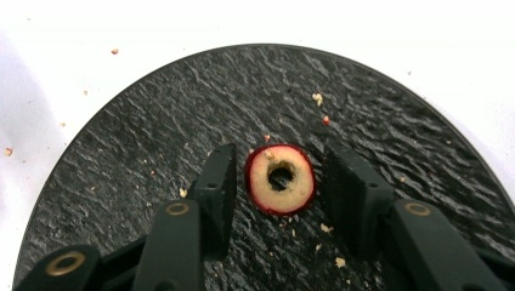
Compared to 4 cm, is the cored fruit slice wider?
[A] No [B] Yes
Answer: A
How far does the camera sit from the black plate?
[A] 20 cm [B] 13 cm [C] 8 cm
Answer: B
